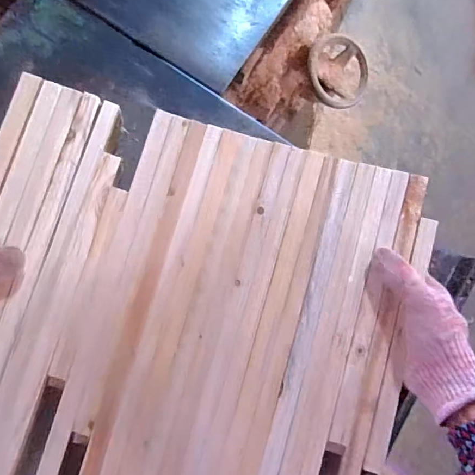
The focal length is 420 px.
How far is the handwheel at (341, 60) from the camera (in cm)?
57.7
